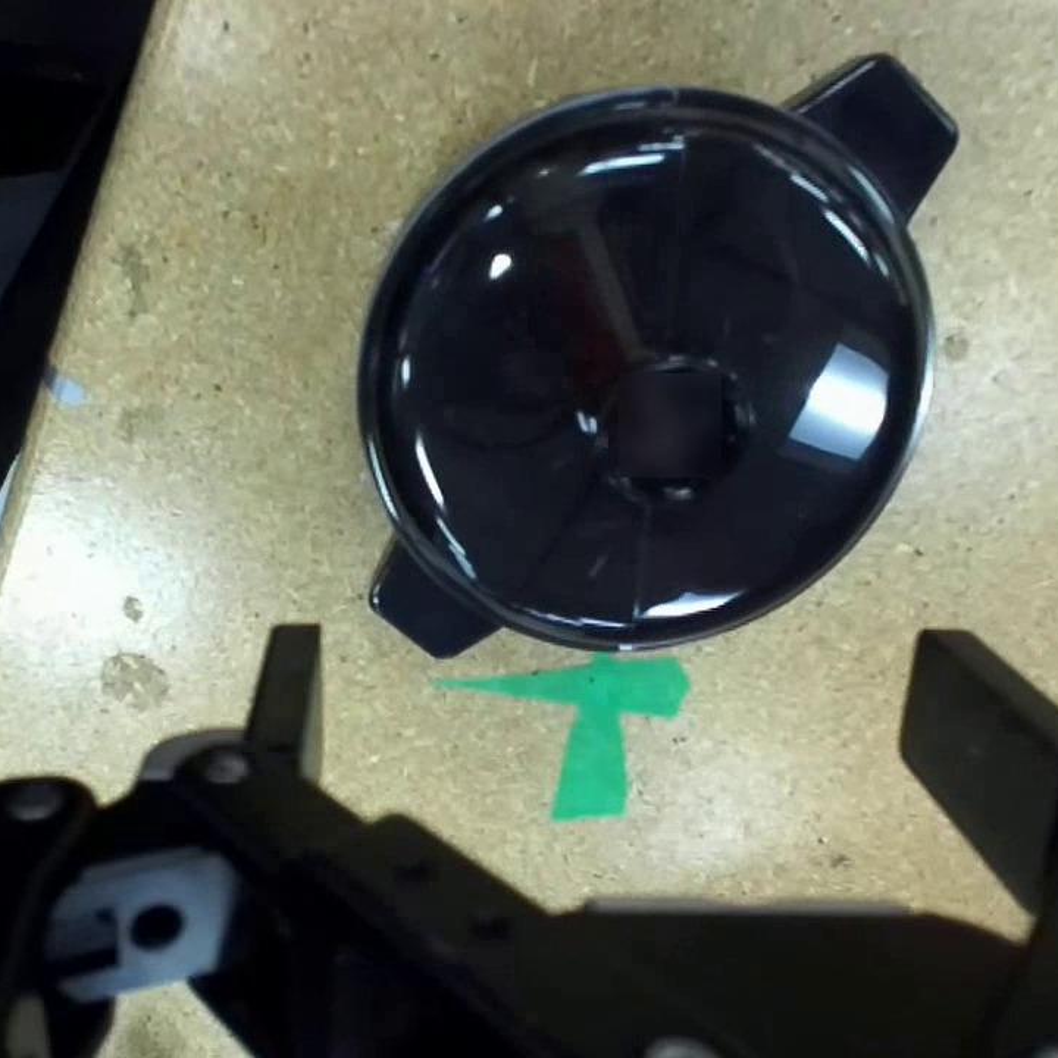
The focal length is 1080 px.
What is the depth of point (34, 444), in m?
0.30
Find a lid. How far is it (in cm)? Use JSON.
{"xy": [645, 343], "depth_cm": 21.6}
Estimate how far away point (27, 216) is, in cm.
98.0
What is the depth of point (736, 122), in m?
0.21
